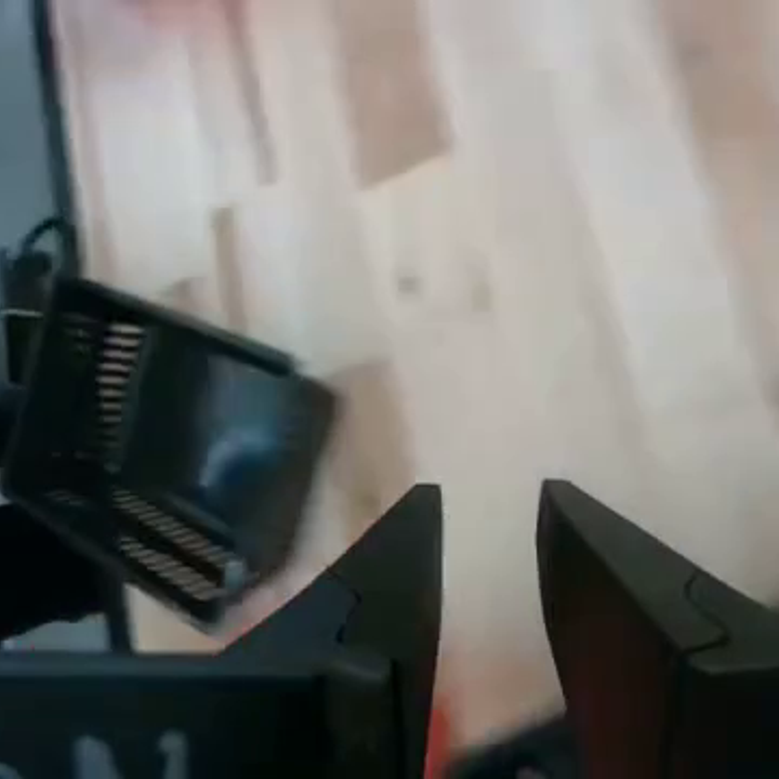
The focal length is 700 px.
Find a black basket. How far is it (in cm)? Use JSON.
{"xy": [128, 381], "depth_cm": 35.1}
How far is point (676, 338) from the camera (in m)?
0.257
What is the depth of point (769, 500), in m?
0.238
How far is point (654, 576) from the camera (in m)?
0.073
